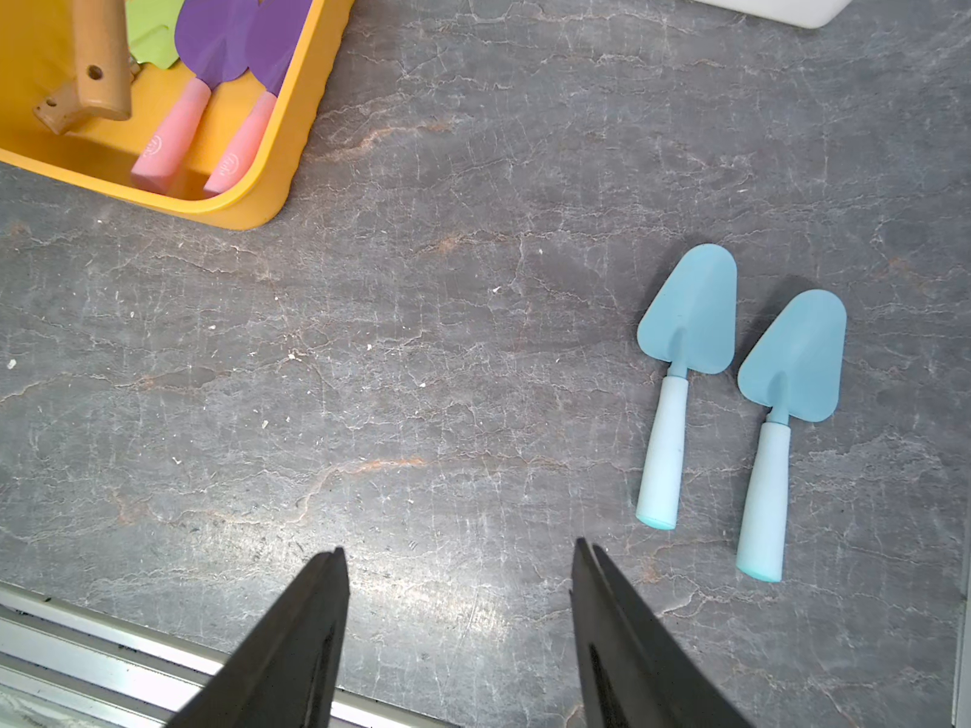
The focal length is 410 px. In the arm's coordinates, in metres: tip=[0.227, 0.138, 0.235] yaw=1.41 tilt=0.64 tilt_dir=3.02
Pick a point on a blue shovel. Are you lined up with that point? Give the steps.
Blue shovel: pixel (686, 316)
Going straight down, the gripper lands at: (460, 479)
Error right in the image ≈ 0.175 m
Error up in the image ≈ 0.119 m
Image right, in the arm's axes = (cos(yaw), sin(yaw)) = (cos(1.41), sin(1.41)) = (0.160, 0.987)
Image up, in the arm's axes = (-sin(yaw), cos(yaw)) = (-0.987, 0.160)
Move = error right × image right + error up × image up = 0.175 × (0.160, 0.987) + 0.119 × (-0.987, 0.160) = (-0.089, 0.192) m
Target = tip + move = (0.227, 0.138) + (-0.089, 0.192) = (0.138, 0.330) m
Distance to move = √((-0.089)² + 0.192²) = 0.212 m
Lined up (within 0.02 m)? 0.212 ≥ 0.02, so no
